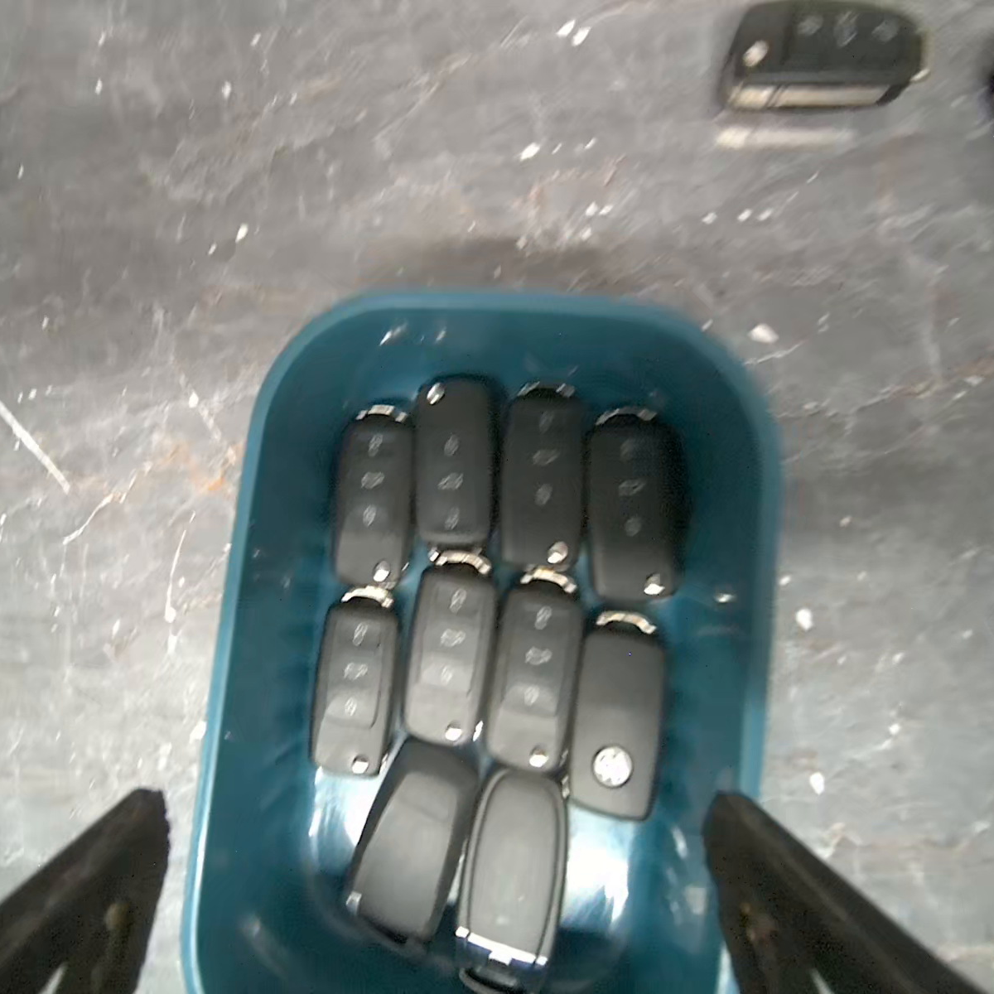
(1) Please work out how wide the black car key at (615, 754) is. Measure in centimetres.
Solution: About 3.1 cm.
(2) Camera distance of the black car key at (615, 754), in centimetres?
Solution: 20.5 cm.
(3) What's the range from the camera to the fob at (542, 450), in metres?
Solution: Maybe 0.216 m.
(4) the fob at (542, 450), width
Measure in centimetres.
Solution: About 3.1 cm.
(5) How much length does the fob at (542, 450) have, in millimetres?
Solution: Around 65 mm long.
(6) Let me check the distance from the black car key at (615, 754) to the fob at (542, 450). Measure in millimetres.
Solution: About 109 mm, straight-line.
